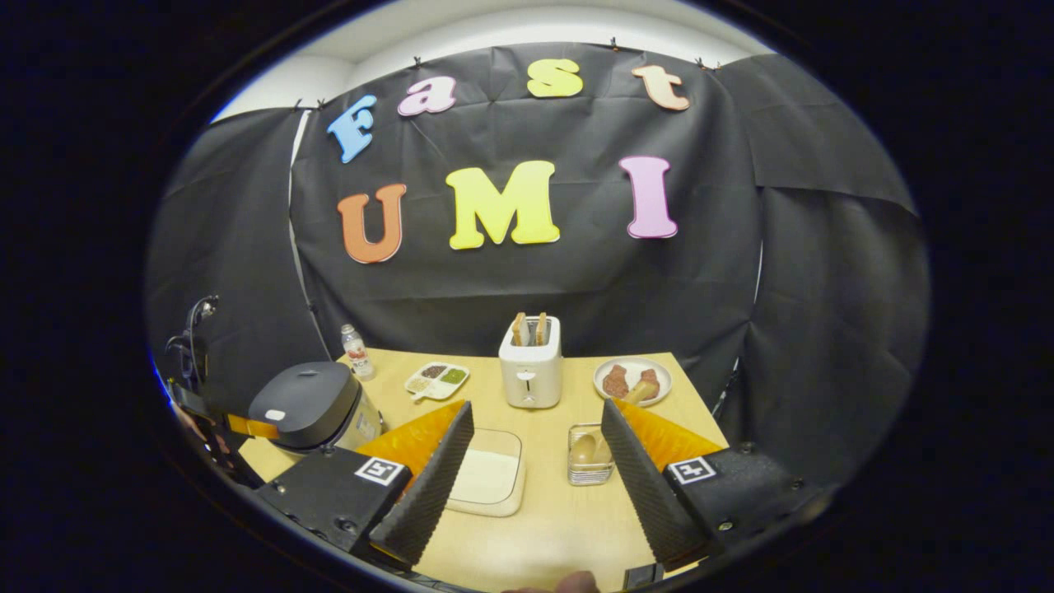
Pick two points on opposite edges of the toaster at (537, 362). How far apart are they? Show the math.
Physical span ≈ 12.8 cm
Opposite edges: (501, 362), (561, 362)
Apparent span = 561 − 501 = 60 px
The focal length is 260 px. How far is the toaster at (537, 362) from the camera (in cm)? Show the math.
Depth = focal length × physical span ÷ apparent span = 260 × 12.8 ÷ 60 = 55.5 cm
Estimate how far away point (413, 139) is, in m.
0.724
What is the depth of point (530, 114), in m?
0.697
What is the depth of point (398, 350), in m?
0.951
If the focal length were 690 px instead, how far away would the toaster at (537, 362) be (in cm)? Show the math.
Depth = focal length × physical span ÷ apparent span = 690 × 12.8 ÷ 60 = 147.2 cm
